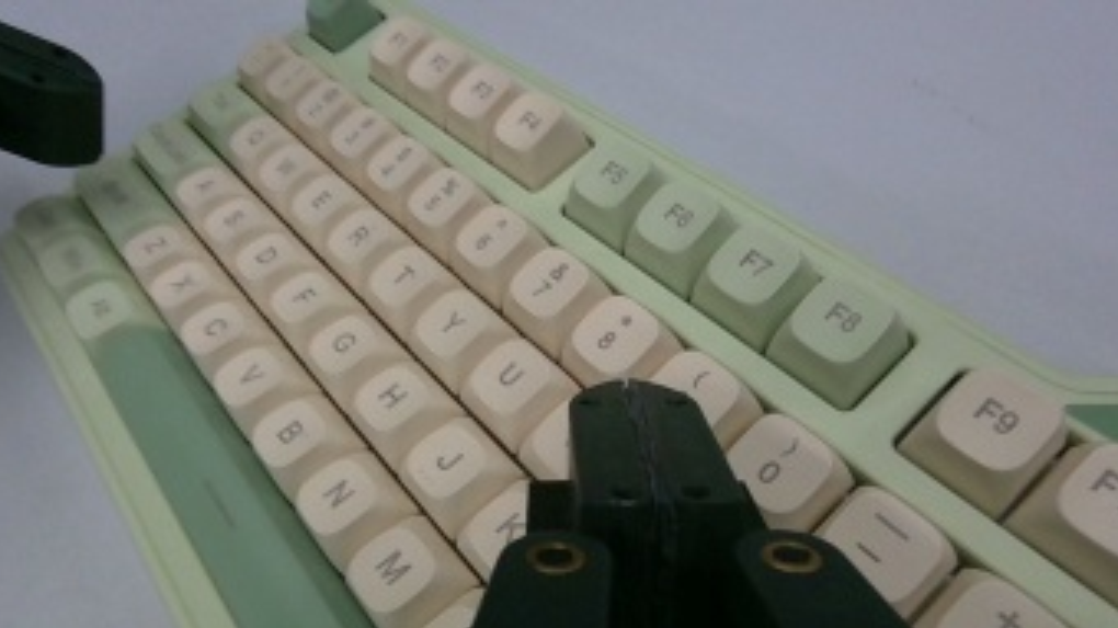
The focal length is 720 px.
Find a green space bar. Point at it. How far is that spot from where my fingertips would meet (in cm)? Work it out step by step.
Where the fingertips would meet: pixel (620, 435), depth ≈ 11.2 cm
Green space bar: pixel (300, 619), depth ≈ 12.0 cm
Forward = object depth − fingertip depth = 12.0 − 11.2 = 0.8 cm
Right of the fingertips ≈ -5.3 cm
Down from the fingertips ≈ 3.1 cm
Total distance = √(forward² + right² + down²) = √(0.8² + (-5.3)² + 3.1²) = 6.2 cm
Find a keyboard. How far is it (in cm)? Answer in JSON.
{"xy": [389, 248], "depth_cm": 16.0}
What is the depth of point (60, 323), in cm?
17.8
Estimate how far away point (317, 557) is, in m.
0.130
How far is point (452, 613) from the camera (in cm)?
11.5
